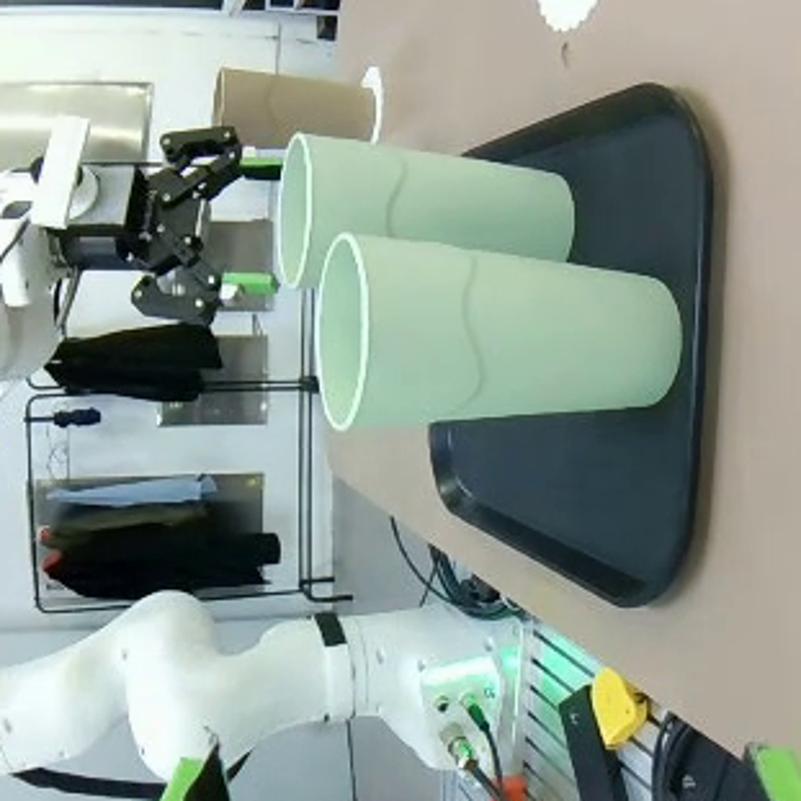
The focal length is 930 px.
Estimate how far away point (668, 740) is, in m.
0.689
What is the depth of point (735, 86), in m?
0.380
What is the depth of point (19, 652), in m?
3.883
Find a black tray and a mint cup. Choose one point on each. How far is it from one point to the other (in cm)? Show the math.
Black tray: at (591, 490), depth ≈ 52.0 cm
Mint cup: at (343, 186), depth ≈ 45.3 cm
Gap in the image plane ≈ 20.2 cm
Depth gap = 52.0 − 45.3 = 6.7 cm
Straight-line distance = √(gap in the image plane² + depth gap²) = √(20.2² + 6.7²) = 21.3 cm
